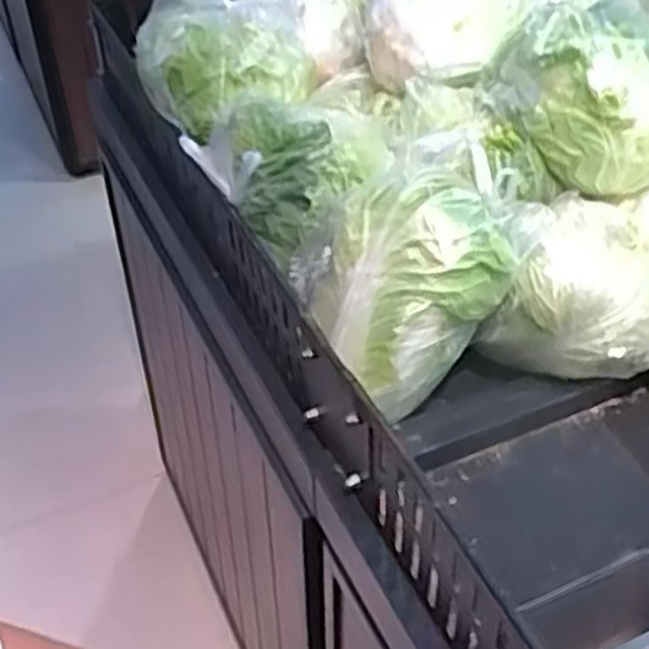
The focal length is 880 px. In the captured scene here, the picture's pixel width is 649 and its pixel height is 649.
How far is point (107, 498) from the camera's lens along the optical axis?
5.375 feet

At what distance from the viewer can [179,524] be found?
164.8cm

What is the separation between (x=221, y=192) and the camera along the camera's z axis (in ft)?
2.71

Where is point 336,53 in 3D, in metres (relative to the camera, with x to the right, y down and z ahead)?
(0.014, -0.321, 1.037)

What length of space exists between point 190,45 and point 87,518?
1.00 meters

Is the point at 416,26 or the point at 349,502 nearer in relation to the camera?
the point at 349,502

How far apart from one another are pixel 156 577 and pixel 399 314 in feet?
3.77

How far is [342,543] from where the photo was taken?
2.422 ft

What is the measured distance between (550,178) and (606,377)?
0.622 ft

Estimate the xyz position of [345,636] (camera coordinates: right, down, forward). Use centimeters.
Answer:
(1.8, 26.4, 74.7)

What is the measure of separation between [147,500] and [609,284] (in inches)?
44.99

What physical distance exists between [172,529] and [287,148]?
3.452 feet

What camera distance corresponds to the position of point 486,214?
703mm

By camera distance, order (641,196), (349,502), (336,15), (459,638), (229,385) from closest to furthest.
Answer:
1. (459,638)
2. (349,502)
3. (641,196)
4. (336,15)
5. (229,385)

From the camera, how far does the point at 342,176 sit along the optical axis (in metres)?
0.76

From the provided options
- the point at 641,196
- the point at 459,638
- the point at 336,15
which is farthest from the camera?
the point at 336,15

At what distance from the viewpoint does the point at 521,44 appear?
0.77 m

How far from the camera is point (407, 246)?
69.8 centimetres

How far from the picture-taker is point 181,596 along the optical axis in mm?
1680

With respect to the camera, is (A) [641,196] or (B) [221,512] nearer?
(A) [641,196]

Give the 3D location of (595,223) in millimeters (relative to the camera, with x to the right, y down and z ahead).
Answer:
(232, -86, 741)

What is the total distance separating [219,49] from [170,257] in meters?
0.35

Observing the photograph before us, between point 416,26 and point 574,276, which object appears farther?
point 416,26
